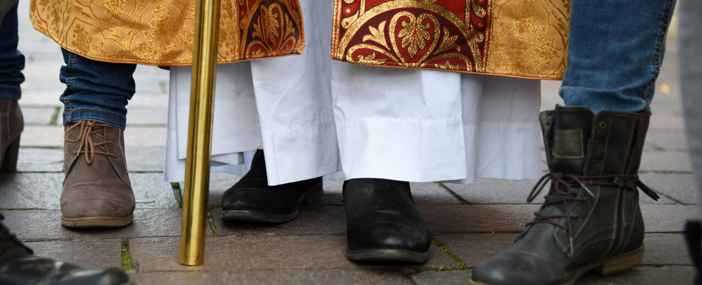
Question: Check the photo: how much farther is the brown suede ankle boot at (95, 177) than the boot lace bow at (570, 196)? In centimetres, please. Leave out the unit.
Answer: 19

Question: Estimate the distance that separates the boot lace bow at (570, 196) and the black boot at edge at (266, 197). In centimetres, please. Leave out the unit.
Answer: 43

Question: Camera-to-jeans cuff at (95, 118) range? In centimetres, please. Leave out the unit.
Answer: 138

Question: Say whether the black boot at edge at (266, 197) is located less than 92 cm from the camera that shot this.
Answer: No.

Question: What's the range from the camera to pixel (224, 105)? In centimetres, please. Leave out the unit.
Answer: 142

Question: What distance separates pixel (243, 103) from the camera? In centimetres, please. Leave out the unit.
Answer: 144

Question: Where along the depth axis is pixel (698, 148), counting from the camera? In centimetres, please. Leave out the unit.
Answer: 94

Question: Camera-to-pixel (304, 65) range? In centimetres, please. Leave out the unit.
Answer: 137

